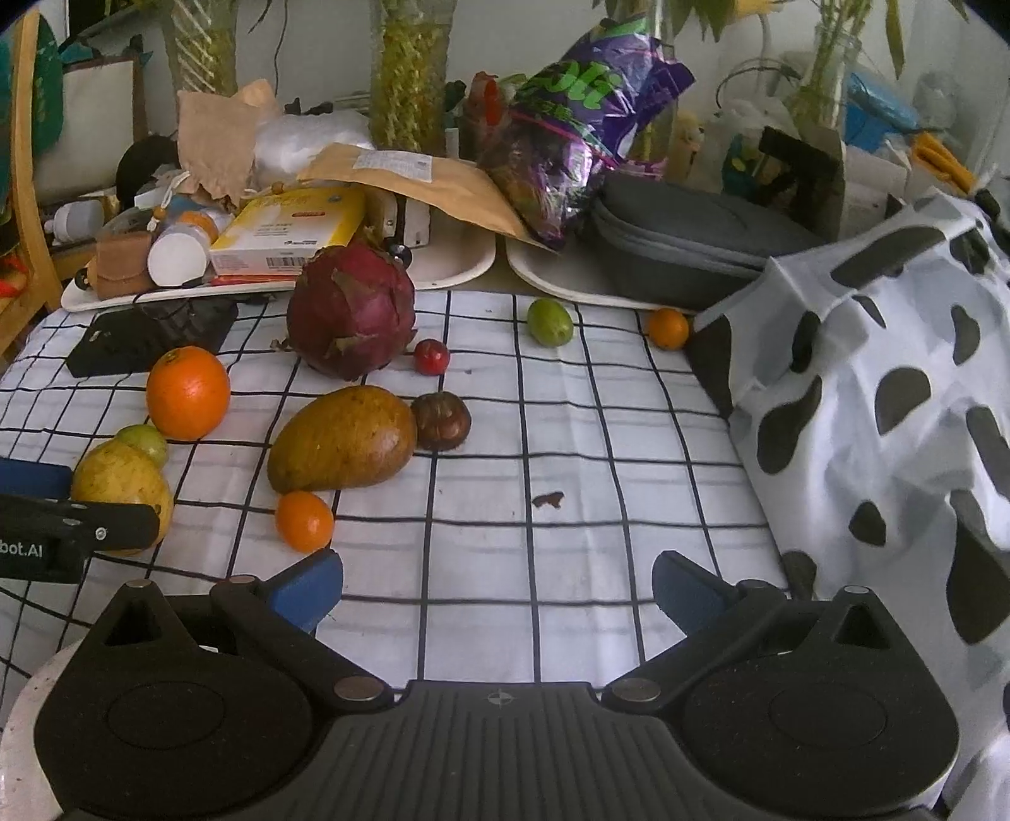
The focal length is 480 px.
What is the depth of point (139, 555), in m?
0.182
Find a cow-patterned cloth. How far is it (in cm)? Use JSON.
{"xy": [884, 405], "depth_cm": 20.2}
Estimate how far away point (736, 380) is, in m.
0.276
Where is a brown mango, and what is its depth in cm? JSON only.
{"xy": [344, 439], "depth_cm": 20.2}
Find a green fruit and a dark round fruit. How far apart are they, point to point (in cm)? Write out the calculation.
Green fruit: pixel (550, 321), depth ≈ 29.1 cm
Dark round fruit: pixel (440, 420), depth ≈ 23.3 cm
Offset in the image plane ≈ 8.9 cm
Depth offset = 29.1 - 23.3 = 5.8 cm
Straight-line distance = √(offset in the image plane² + depth offset²) = √(8.9² + 5.8²) = 10.6 cm
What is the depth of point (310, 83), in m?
0.681
